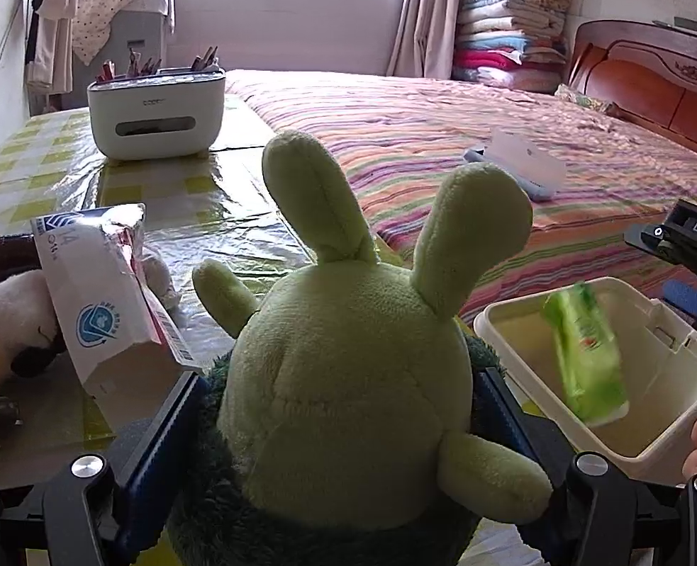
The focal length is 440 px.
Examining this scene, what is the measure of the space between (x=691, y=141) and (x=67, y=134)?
7.974 feet

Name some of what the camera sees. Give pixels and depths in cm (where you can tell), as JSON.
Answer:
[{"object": "white organiser box", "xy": [154, 116], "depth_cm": 51.7}, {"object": "green plush toy", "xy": [349, 371], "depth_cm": 8.3}, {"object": "cream bin", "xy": [498, 321]}, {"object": "white plush", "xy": [2, 329], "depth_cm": 18.7}, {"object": "white pouch", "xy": [108, 300], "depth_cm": 18.4}, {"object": "green wrapper", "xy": [590, 357], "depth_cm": 27.5}]

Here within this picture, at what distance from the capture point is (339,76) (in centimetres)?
140.9

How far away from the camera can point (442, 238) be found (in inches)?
3.46

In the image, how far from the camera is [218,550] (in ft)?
0.267

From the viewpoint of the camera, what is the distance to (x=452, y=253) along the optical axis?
88 millimetres

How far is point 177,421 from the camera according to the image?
0.093 metres

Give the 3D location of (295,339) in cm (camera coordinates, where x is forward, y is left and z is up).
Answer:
(8.7, 1.1, -1.1)

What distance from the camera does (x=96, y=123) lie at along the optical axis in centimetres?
50.2

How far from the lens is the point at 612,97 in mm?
1966

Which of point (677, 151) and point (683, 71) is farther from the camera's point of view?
point (683, 71)

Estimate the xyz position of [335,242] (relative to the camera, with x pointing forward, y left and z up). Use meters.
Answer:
(0.098, 0.003, 0.009)

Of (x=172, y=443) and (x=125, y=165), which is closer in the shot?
(x=172, y=443)

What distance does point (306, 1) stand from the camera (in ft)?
7.979

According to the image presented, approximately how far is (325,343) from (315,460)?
0.93 inches

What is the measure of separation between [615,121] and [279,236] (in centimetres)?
203.6

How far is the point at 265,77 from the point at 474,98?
0.715m

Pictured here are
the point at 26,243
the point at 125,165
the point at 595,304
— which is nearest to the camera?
the point at 26,243
